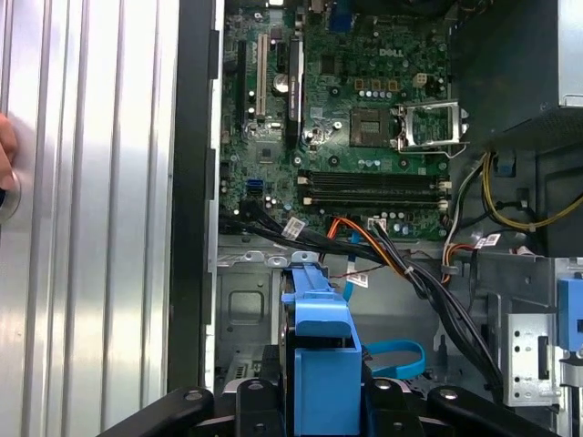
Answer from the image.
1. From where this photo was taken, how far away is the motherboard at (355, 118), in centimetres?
38.2 centimetres.
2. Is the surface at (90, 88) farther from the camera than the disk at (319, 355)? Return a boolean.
True
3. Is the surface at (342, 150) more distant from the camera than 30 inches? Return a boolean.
False
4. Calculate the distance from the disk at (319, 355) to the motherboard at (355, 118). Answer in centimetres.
31.3 centimetres.
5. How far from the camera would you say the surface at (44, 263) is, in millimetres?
379 millimetres.
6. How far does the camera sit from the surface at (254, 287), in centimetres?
38.6 centimetres.
